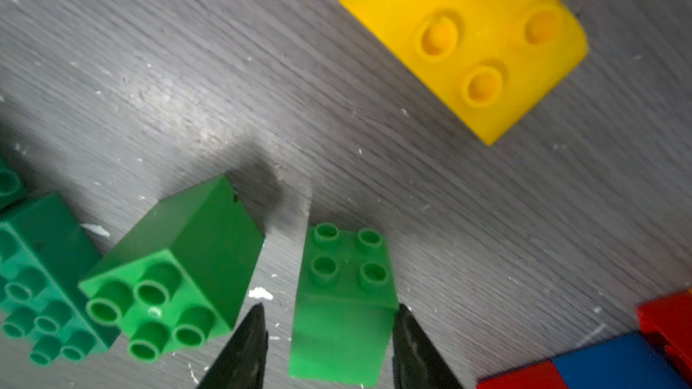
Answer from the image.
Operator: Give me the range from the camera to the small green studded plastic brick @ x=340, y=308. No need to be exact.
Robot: Roughly 3 in.
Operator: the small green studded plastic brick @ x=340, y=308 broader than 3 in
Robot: No.
